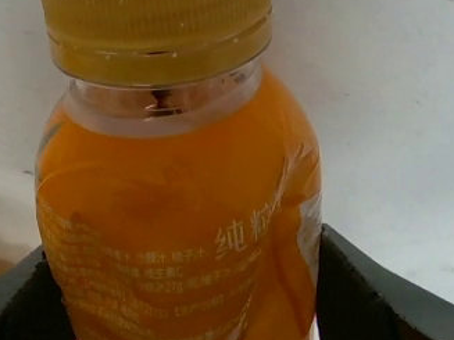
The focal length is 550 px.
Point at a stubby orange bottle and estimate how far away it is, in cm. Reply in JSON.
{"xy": [181, 285], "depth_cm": 9.7}
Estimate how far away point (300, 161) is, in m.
0.104
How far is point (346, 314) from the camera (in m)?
0.106
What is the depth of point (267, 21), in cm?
9.7
